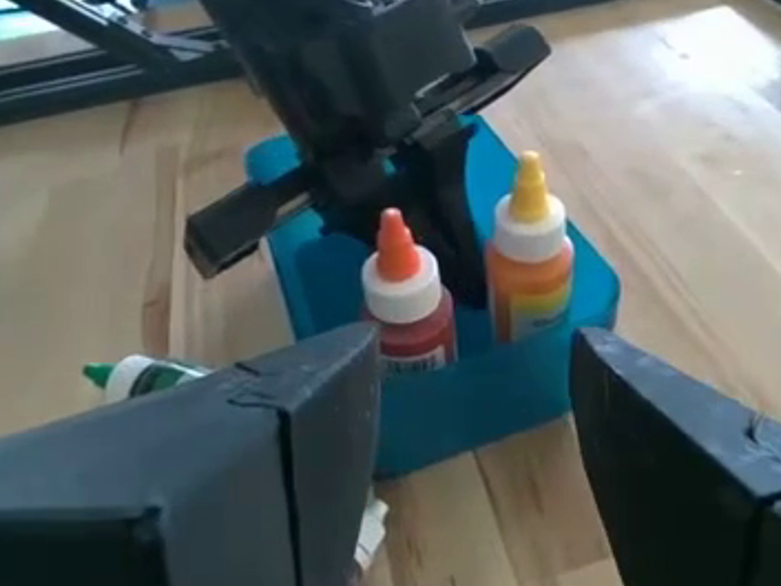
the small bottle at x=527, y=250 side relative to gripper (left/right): right
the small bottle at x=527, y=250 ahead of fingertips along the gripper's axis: 15.0 cm
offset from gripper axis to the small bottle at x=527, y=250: 3.0 cm to the right and 4.4 cm down
